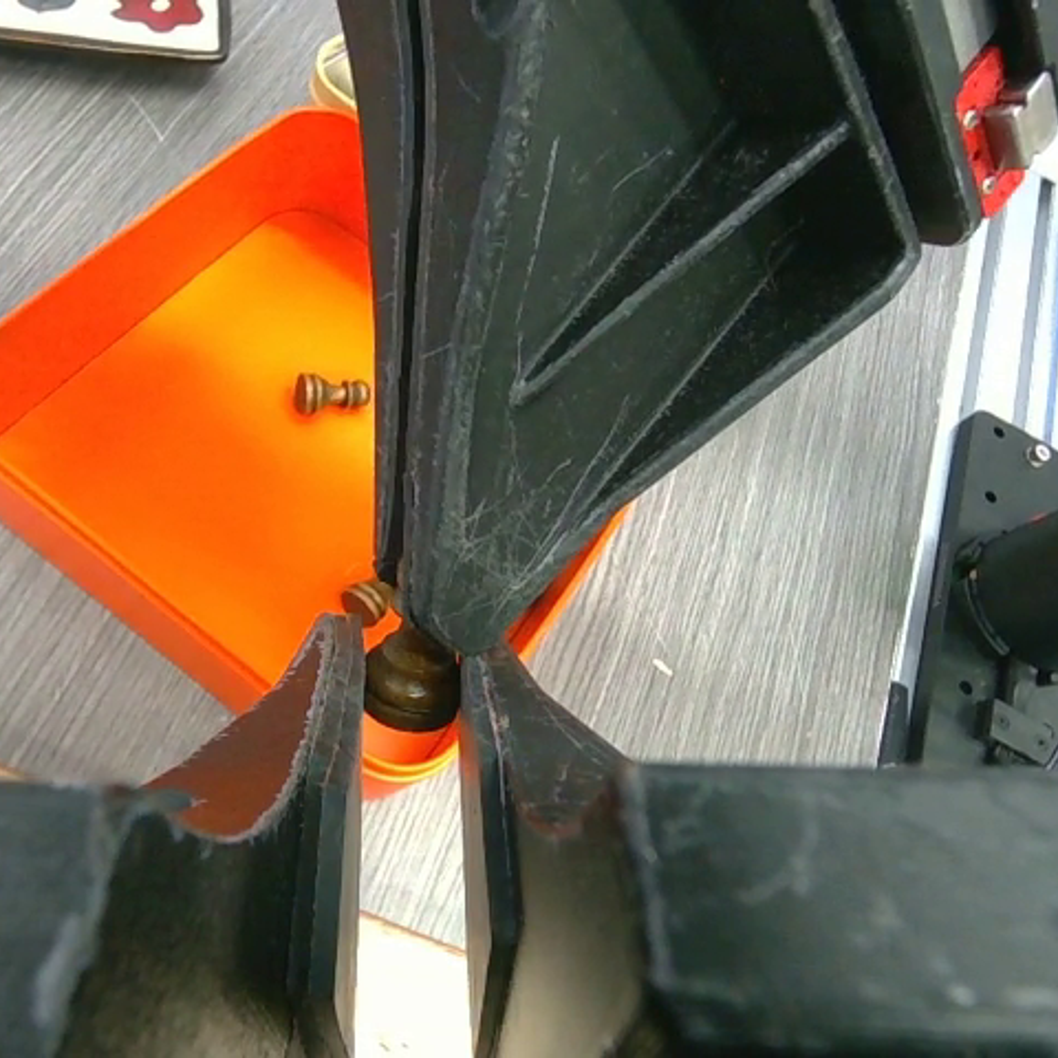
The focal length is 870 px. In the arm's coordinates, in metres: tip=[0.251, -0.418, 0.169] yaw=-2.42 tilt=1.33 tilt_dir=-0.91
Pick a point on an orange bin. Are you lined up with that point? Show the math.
Orange bin: at (124, 424)
Where the gripper would land, going straight down: (412, 639)
Gap right in the image ≈ -0.074 m
Gap up in the image ≈ 0.121 m
Image right, in the arm's axes = (cos(yaw), sin(yaw)) = (cos(-2.42), sin(-2.42)) = (-0.751, -0.661)
Image up, in the arm's axes = (-sin(yaw), cos(yaw)) = (0.661, -0.751)
Move = gap right × image right + gap up × image up = -0.074 × (-0.751, -0.661) + 0.121 × (0.661, -0.751) = (0.136, -0.042) m
Target = tip + move = (0.251, -0.418) + (0.136, -0.042) = (0.387, -0.460) m
Length of the move = √(0.136² + (-0.042)²) = 0.142 m
Lined up (within 0.02 m)? 0.142 ≥ 0.02, so no
